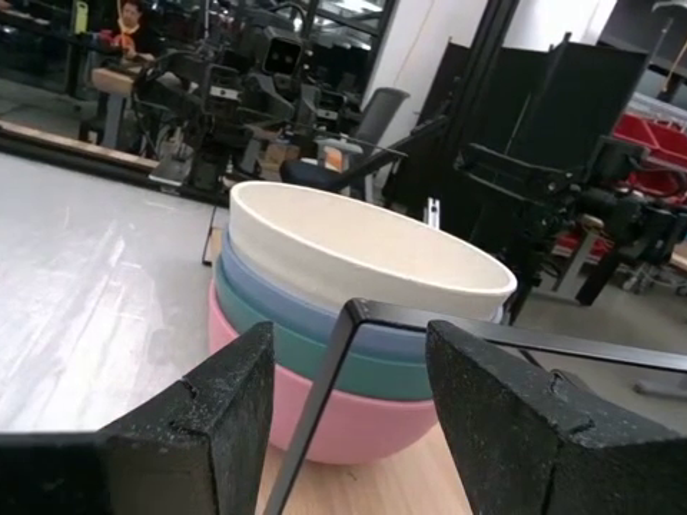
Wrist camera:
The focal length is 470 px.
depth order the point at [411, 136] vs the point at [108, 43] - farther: the point at [108, 43]
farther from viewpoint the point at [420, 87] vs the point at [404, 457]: the point at [420, 87]
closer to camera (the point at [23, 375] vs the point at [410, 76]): the point at [23, 375]
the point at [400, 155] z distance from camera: 763 mm
